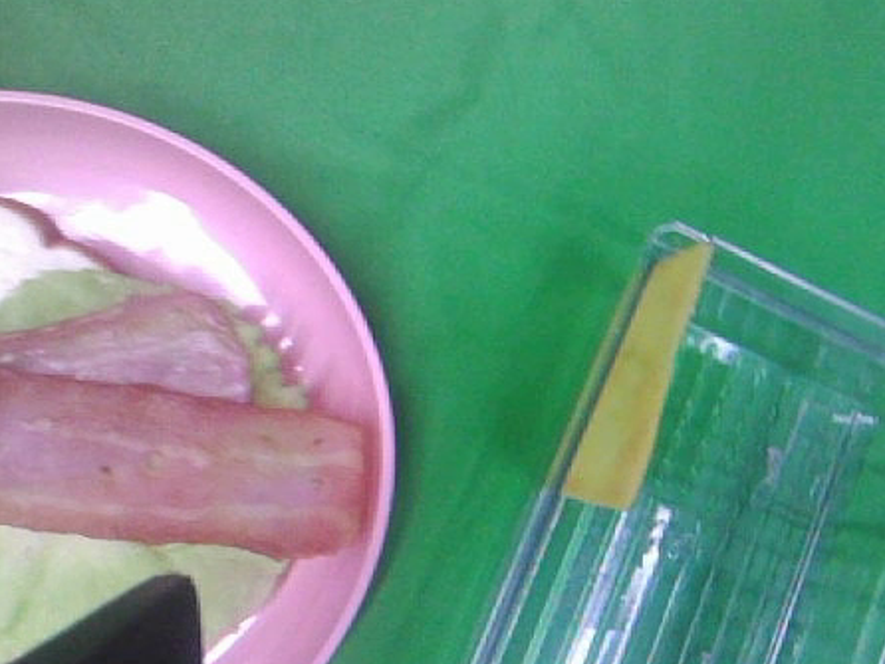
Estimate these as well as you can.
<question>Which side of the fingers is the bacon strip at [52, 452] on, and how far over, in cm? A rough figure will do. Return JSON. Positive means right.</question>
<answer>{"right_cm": -14}</answer>
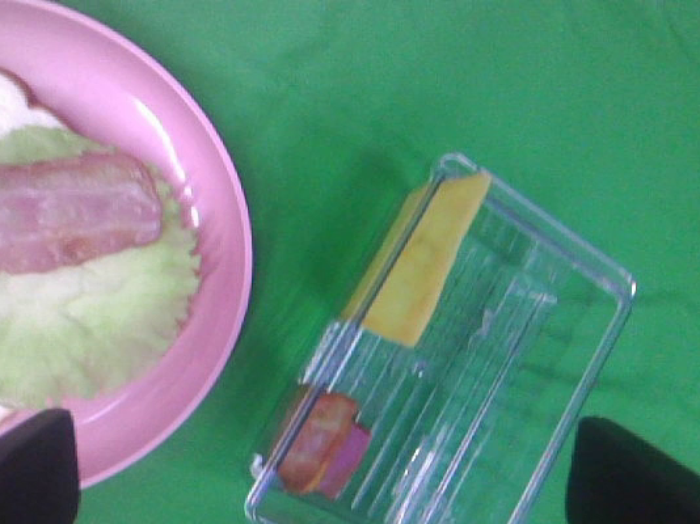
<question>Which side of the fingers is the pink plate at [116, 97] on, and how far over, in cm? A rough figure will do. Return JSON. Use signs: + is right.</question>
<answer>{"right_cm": -9}</answer>
